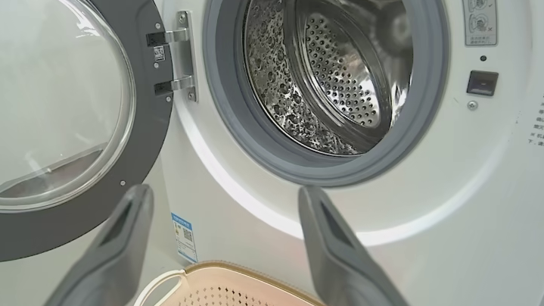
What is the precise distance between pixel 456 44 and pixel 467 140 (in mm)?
83

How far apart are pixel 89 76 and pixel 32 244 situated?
0.214 meters

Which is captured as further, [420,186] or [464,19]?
[420,186]

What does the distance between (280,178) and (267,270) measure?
14.9cm

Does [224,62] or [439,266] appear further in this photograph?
[224,62]

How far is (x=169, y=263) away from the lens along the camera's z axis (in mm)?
733

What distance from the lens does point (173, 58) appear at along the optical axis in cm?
51.0

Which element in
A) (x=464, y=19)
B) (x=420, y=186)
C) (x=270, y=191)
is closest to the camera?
(x=464, y=19)

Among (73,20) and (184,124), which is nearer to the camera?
(73,20)

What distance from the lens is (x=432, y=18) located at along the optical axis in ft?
1.147

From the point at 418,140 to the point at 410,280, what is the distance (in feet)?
0.501

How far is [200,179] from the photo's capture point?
569 mm

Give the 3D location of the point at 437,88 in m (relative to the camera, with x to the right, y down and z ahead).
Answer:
(0.144, -0.055, 0.363)

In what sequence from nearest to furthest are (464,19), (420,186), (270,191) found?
(464,19) < (420,186) < (270,191)

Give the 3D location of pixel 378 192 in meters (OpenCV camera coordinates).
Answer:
(0.114, 0.045, 0.427)

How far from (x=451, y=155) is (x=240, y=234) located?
0.995 feet

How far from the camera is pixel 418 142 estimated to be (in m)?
0.388

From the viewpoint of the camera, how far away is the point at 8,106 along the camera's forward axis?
1.145 feet

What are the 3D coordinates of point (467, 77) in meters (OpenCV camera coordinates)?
(0.162, -0.061, 0.348)

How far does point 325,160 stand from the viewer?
1.564 feet

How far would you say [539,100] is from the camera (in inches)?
12.22

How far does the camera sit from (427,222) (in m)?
0.393

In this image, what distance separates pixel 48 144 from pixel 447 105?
401 mm
